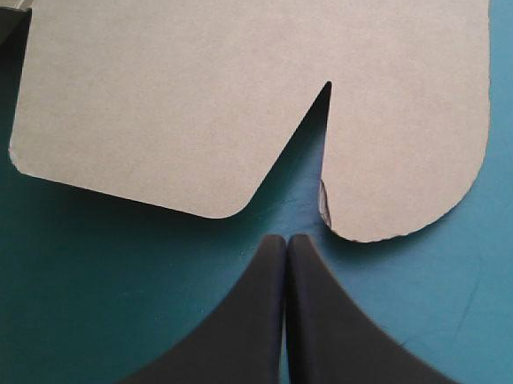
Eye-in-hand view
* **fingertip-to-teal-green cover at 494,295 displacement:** Right 10.6 centimeters / down 7.4 centimeters / forward 8.0 centimeters
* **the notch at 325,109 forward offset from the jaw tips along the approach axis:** 16.5 centimeters
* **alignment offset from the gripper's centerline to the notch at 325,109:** Right 2.6 centimeters / up 0.0 centimeters
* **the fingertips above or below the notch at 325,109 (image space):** Below
